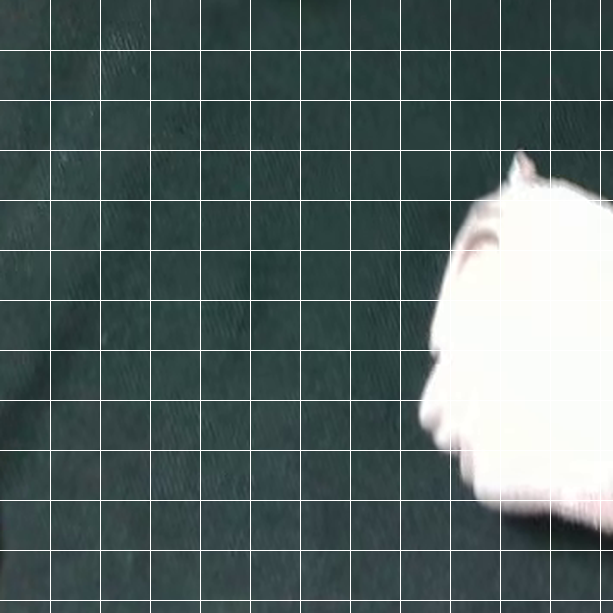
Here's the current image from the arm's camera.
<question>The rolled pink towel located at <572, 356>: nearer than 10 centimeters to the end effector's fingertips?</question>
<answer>no</answer>
